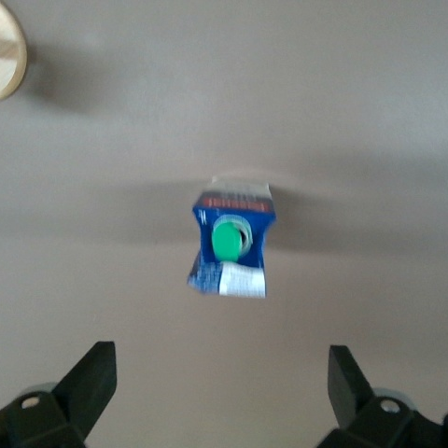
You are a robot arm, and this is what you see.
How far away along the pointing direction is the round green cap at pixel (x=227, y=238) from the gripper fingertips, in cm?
13.5 cm
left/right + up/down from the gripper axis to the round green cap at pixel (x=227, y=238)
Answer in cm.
0.5 cm to the left / 4.2 cm up
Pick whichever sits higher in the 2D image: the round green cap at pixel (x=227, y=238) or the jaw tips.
the round green cap at pixel (x=227, y=238)
